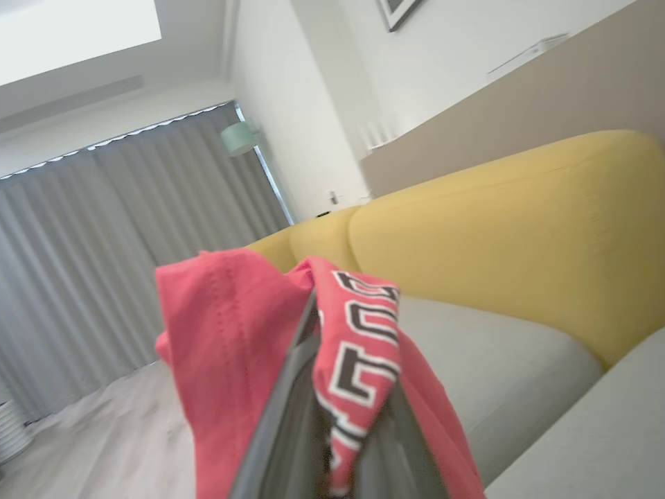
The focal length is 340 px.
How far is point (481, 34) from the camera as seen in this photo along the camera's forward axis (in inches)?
49.09

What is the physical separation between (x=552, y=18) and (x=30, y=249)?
386.8cm

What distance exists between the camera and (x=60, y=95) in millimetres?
2677

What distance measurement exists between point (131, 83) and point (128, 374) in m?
2.62

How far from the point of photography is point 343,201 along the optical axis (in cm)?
225.5

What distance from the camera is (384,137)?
6.147 feet

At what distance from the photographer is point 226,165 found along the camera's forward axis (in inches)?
137.64

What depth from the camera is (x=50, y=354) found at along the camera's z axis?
2892mm

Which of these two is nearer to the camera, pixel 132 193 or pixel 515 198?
pixel 515 198

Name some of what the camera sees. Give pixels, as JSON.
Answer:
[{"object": "garment", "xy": [237, 346]}]

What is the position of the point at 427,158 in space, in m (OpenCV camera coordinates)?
(0.386, -0.372, 1.397)

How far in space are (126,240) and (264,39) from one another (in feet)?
7.11

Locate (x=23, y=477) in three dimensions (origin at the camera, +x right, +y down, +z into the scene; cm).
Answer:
(-183.3, 134.6, 183.7)

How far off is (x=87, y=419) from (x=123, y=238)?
1571mm

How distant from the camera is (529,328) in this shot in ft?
2.39

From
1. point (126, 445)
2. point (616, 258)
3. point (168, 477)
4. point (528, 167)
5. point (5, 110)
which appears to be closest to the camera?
point (616, 258)

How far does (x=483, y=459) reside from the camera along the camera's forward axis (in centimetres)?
49.8

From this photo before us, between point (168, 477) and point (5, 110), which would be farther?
point (5, 110)
